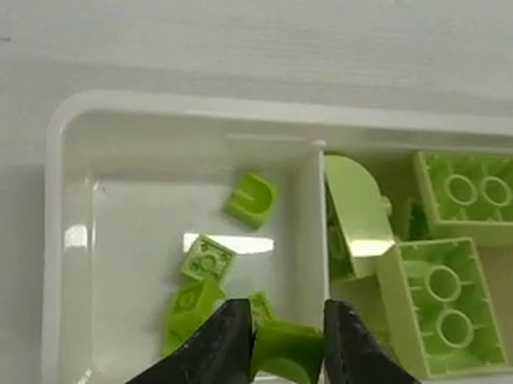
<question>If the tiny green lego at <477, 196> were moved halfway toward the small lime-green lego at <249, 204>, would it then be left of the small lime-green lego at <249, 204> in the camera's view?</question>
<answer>no</answer>
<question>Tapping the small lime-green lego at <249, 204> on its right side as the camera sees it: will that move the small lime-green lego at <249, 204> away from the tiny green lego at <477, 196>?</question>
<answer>yes</answer>
